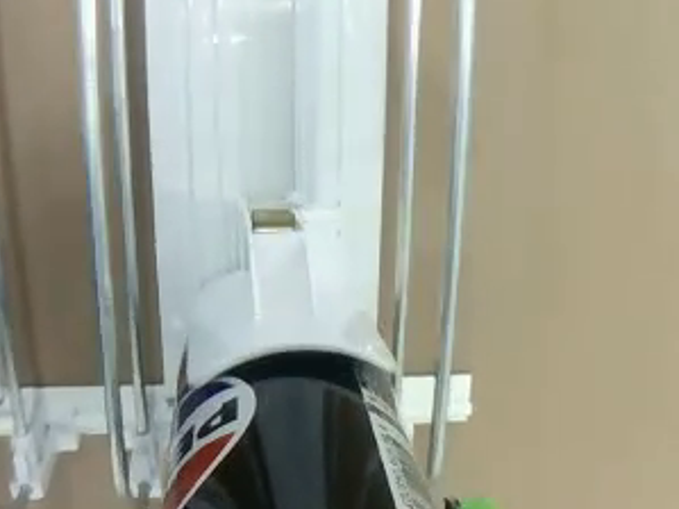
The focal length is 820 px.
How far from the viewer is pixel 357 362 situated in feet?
0.550

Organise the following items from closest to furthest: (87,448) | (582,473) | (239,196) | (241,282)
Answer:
(241,282)
(239,196)
(87,448)
(582,473)

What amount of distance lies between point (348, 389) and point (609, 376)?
0.502ft

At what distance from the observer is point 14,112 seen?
0.707 feet

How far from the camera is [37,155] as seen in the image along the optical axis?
0.220m

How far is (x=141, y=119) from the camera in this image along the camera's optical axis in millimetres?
222

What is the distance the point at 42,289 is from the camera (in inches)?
9.17

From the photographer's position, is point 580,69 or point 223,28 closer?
point 223,28

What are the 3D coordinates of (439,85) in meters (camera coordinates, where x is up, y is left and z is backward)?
(0.049, -0.029, -0.234)

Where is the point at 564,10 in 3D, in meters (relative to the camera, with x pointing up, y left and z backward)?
(0.073, -0.067, -0.231)

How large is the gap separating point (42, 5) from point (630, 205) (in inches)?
7.37

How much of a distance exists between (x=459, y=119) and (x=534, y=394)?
0.098 meters

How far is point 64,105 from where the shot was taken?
0.217 meters

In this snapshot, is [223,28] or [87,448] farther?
[87,448]

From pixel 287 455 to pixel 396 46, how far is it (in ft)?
0.443

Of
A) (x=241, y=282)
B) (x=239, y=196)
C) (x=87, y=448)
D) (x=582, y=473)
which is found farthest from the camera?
(x=582, y=473)

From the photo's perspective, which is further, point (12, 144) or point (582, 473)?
point (582, 473)

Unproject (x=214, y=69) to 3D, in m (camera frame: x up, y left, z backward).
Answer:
(0.051, 0.033, -0.217)

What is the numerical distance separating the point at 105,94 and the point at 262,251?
0.066 m

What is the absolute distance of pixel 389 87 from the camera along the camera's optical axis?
0.231m

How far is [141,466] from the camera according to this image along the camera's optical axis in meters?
0.255

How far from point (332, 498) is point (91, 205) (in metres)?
0.136

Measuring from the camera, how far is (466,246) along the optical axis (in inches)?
9.91
